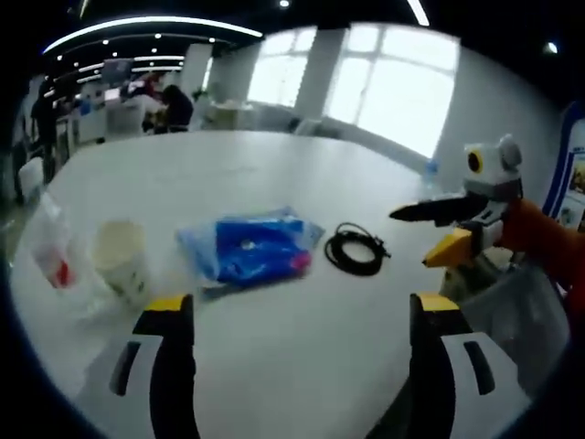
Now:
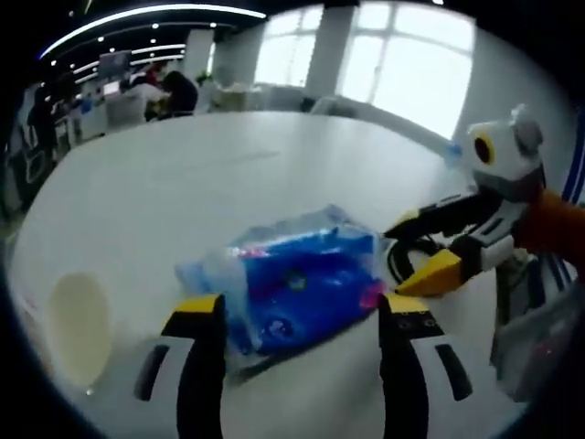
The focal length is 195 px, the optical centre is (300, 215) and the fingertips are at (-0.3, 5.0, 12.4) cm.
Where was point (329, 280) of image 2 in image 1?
[270, 246]
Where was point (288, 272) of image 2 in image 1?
[243, 236]
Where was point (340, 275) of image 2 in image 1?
[278, 244]
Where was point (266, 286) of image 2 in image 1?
[228, 245]
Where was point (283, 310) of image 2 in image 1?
[238, 258]
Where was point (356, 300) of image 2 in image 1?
[287, 261]
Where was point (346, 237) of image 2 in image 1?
[286, 222]
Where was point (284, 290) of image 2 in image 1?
[239, 248]
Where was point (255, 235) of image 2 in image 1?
[228, 219]
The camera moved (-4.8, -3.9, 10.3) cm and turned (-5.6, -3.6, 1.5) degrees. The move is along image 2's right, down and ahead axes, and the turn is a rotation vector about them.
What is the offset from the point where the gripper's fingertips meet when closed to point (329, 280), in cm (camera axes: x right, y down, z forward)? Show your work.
In image 1: (270, 246)
Lens distortion: small
Corrected for the turn = (270, 246) rotated by (5.6, 3.6, -1.5) degrees = (283, 227)
Shift in y = 227 − 280 = -53 px
Pixels from centre = 227 − 215 = 12 px
Depth = (focal length × move down − pixels from centre × move ahead) ÷ shift = (195 × (-3.9) − 12 × 10.3) ÷ (-53) = (-760.5 − 123.6) ÷ (-53) = -884.1 ÷ (-53) = 16.7 cm
Right of the camera ≈ 2.6 cm
Down from the camera ≈ 5.9 cm
Offset = (right, down, depth) − fingertips = (2.6, 5.9, 16.7) − (-0.3, 5.0, 12.4) = (2.9, 0.9, 4.3) cm
Between the fingers? no
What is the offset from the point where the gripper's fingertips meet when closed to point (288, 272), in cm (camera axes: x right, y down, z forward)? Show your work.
In image 1: (243, 236)
Lens distortion: small
Corrected for the turn = (243, 236) rotated by (5.6, 3.6, -1.5) degrees = (257, 218)
Shift in y = 218 − 272 = -54 px
Pixels from centre = 218 − 215 = 3 px
Depth = (focal length × move down − pixels from centre × move ahead) ÷ shift = (195 × (-3.9) − 3 × 10.3) ÷ (-54) = (-760.5 − 30.9) ÷ (-54) = -791.4 ÷ (-54) = 14.7 cm
Right of the camera = (x − centre x) × depth ÷ focal length = (288 − 300) × 14.7 ÷ 195 = -0.9 cm
Down from the camera = (y − centre y) × depth ÷ focal length = (272 − 215) × 14.7 ÷ 195 = 4.3 cm
Offset = (right, down, depth) − fingertips = (-0.9, 4.3, 14.7) − (-0.3, 5.0, 12.4) = (-0.6, -0.7, 2.3) cm
Between the fingers? no
